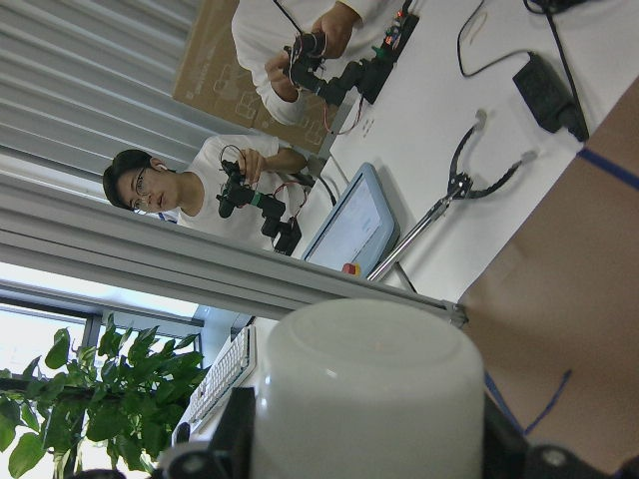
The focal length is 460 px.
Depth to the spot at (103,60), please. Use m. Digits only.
2.92
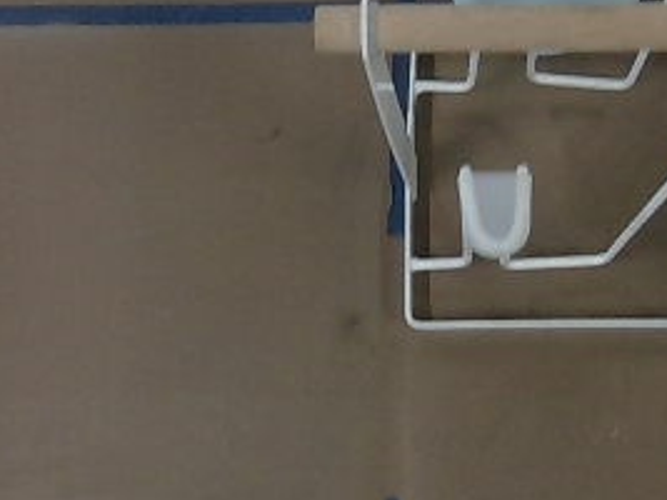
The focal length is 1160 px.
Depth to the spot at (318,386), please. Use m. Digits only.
0.49
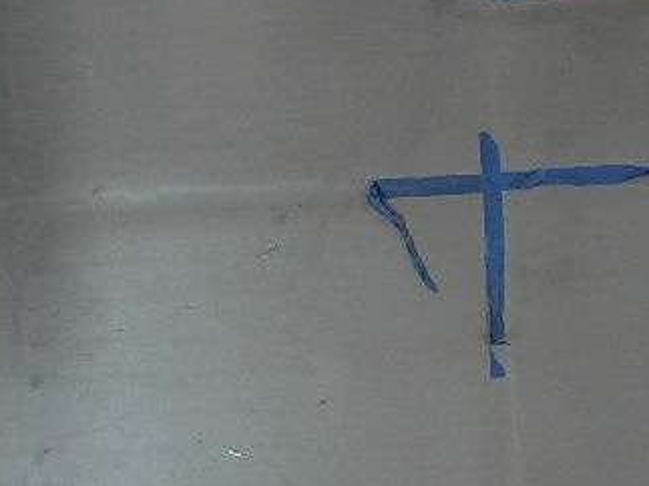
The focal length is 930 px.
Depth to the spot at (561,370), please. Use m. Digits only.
0.48
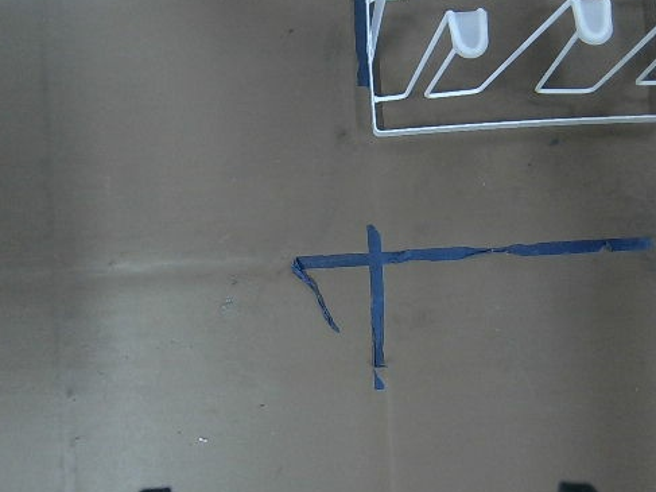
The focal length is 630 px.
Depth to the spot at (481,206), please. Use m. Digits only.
0.49
